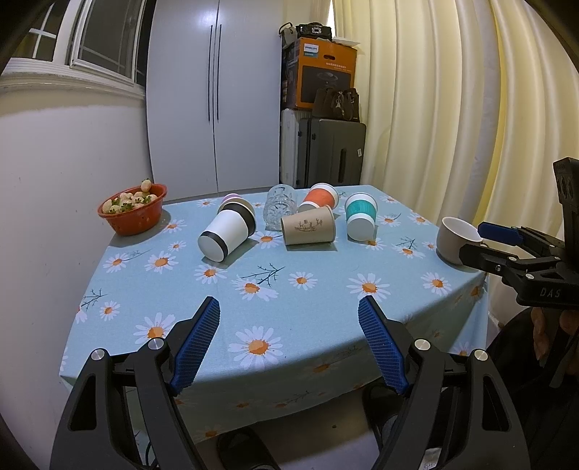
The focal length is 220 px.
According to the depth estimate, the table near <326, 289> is 31.5 cm from the camera.
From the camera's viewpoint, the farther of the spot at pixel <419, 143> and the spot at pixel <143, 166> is the spot at pixel <143, 166>.
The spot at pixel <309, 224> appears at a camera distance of 38.0 cm.
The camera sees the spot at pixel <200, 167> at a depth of 153.9 cm.
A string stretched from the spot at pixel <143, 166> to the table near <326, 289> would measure 157.1 cm.
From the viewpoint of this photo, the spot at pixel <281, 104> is 149.7 cm away.
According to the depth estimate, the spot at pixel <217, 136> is 146.1 cm from the camera.
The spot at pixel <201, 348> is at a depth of 8.7 cm.
